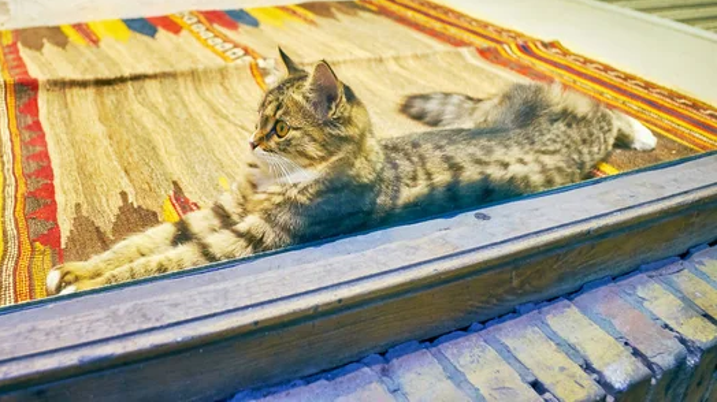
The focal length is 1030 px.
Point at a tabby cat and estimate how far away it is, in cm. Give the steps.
Pixel: (371, 170)
Endpoints: (51, 272), (634, 121)
Size in the image = sqrt((634 - 51)^2 + (272 - 121)^2) = 602 px
Actual size: about 62.0 cm
Distance from the camera = focal length * actual size / size in the image = 1030 * 62.0 / 602 = 106.1 cm
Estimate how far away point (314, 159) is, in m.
1.05
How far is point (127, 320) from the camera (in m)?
0.82
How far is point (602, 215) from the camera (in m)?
0.98
